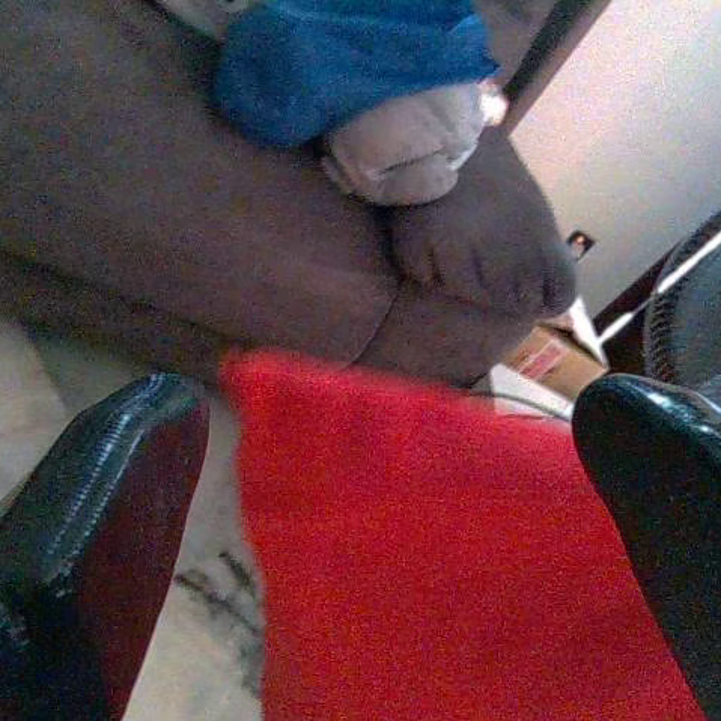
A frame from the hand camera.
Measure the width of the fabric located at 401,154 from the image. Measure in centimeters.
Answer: Best guess: 13.3 centimeters.
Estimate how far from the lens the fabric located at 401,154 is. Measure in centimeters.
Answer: That's 78.7 centimeters.
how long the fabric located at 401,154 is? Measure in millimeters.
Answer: Looks like 210 millimeters.
